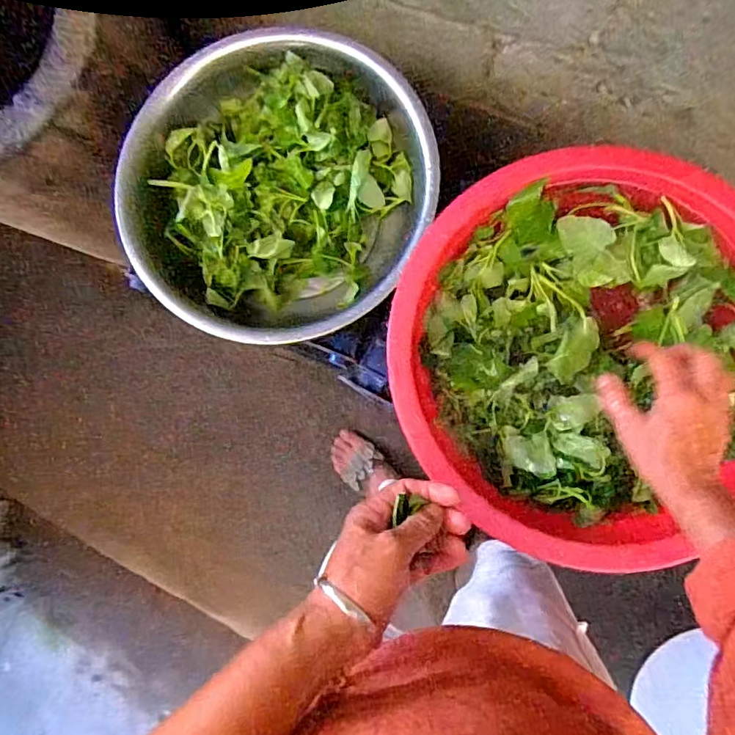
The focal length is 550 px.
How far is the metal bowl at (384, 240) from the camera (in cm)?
63.2
